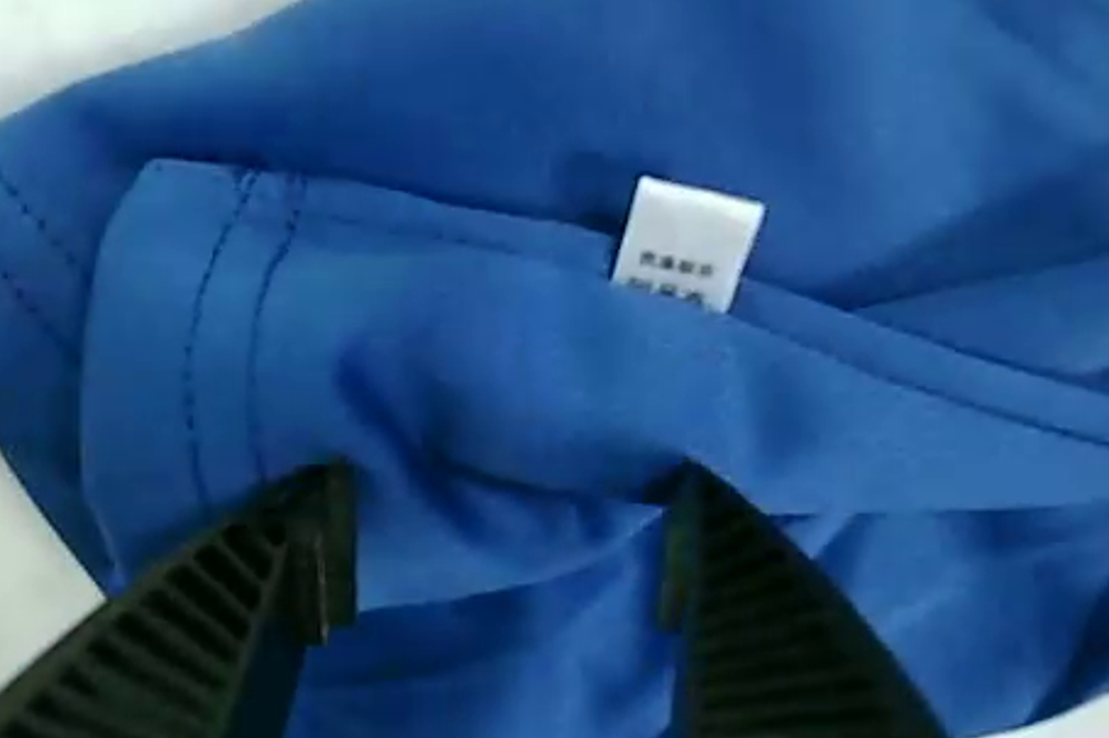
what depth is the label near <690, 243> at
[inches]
5.2
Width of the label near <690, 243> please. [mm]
15
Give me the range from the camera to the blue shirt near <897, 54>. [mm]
128
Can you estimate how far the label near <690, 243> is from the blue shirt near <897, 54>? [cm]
3.2
